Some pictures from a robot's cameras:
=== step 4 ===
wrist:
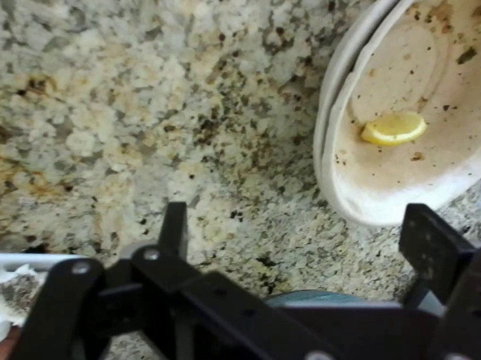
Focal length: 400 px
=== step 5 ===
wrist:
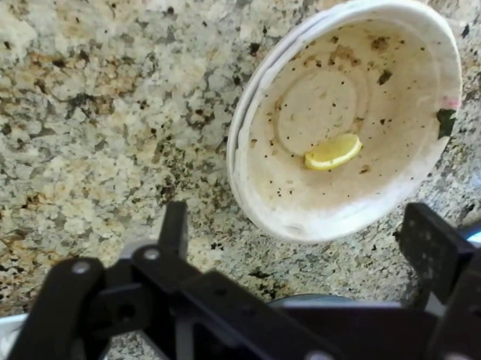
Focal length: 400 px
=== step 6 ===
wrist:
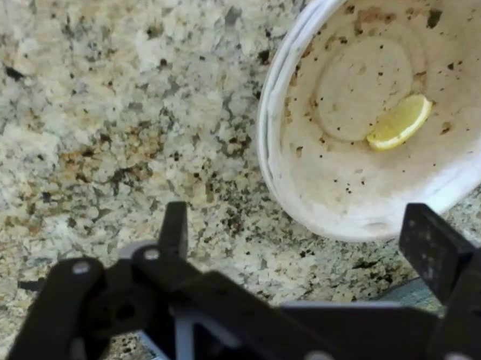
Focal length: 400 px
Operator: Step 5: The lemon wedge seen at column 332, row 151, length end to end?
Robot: 2.2 inches
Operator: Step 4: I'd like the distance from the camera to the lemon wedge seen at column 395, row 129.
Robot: 12.7 inches
